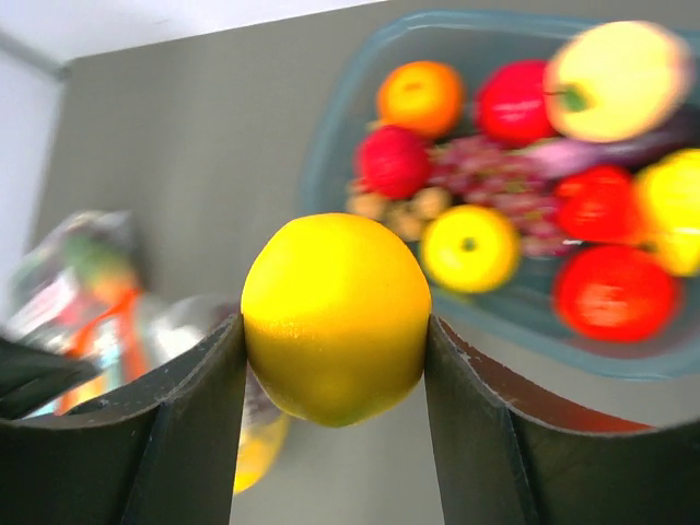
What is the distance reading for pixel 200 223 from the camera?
0.578 meters

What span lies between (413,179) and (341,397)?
0.891ft

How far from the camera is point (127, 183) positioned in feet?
2.152

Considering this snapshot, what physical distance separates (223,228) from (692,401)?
1.681 feet

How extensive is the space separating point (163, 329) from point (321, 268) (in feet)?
0.904

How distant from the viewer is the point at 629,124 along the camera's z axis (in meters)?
0.298

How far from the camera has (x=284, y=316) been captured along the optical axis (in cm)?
12.3

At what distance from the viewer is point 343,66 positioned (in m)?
0.513

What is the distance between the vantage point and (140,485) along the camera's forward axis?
2.41 inches

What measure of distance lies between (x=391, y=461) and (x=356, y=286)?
0.355m

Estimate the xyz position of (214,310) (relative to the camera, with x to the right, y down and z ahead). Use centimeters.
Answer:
(-11.6, 3.8, 36.7)

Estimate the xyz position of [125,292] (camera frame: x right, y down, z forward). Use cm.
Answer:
(-28.6, 3.4, 54.3)

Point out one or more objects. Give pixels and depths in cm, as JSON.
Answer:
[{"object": "yellow lemon", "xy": [336, 317], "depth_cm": 12.1}]

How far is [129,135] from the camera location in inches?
26.35

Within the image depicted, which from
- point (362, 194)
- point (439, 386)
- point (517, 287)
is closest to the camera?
point (439, 386)

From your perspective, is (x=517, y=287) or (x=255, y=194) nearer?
(x=517, y=287)

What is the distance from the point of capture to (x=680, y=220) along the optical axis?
309mm

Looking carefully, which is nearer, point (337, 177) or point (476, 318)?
point (476, 318)
